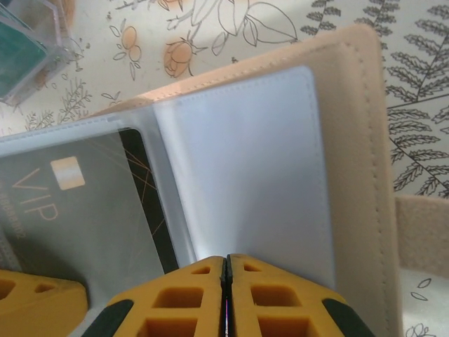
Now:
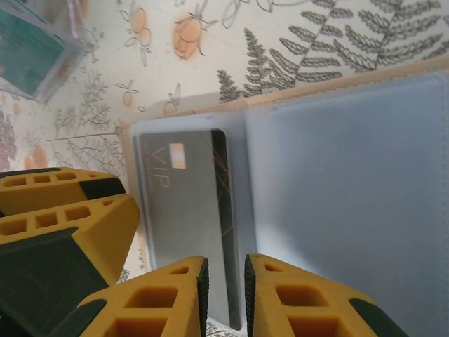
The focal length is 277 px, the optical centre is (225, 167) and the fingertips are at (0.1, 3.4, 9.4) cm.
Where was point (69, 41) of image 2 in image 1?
[52, 48]
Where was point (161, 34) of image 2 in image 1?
[152, 53]
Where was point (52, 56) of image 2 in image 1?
[31, 61]
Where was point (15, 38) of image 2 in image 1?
out of view
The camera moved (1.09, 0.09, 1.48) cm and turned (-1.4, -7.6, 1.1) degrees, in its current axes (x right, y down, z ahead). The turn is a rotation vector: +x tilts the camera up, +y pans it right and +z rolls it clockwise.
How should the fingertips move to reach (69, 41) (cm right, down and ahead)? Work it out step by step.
In image 1: (52, 48)
Lens distortion: small
Without the rotation = (52, 48) rotated by (1.4, 7.6, -1.1) degrees = (96, 51)
Parallax in x = 96 − 69 = 27 px
Pixels from centre = 96 − 225 = -129 px
Depth = (focal length × move right − pixels from centre × move ahead) / parallax = (277 × 1.09 − (-129) × 1.48) / 27 = (301.93 − (-190.92)) / 27 = 492.85 / 27 = 18.3 cm
Right of the camera = (x − centre x) × depth / focal length = (69 − 225) × 18.3 / 277 = -10.3 cm
Down from the camera = (y − centre y) × depth / focal length = (41 − 167) × 18.3 / 277 = -8.3 cm
Offset = (right, down, depth) − fingertips = (-10.3, -8.3, 18.3) − (0.1, 3.4, 9.4) = (-10.4, -11.7, 8.9) cm
Would the fingertips close on that exact spot? no
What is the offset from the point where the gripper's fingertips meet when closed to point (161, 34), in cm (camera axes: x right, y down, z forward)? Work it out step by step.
In image 1: (152, 53)
Lens distortion: small
Without the rotation = (152, 53) rotated by (1.4, 7.6, -1.1) degrees = (187, 49)
Parallax in x = 187 − 161 = 26 px
Pixels from centre = 187 − 225 = -38 px
Depth = (focal length × move right − pixels from centre × move ahead) / parallax = (277 × 1.09 − (-38) × 1.48) / 26 = (301.93 − (-56.24)) / 26 = 358.17 / 26 = 13.8 cm
Right of the camera = (x − centre x) × depth / focal length = (161 − 225) × 13.8 / 277 = -3.2 cm
Down from the camera = (y − centre y) × depth / focal length = (34 − 167) × 13.8 / 277 = -6.6 cm
Offset = (right, down, depth) − fingertips = (-3.2, -6.6, 13.8) − (0.1, 3.4, 9.4) = (-3.3, -10.0, 4.4) cm
Would the fingertips close on that exact spot? no
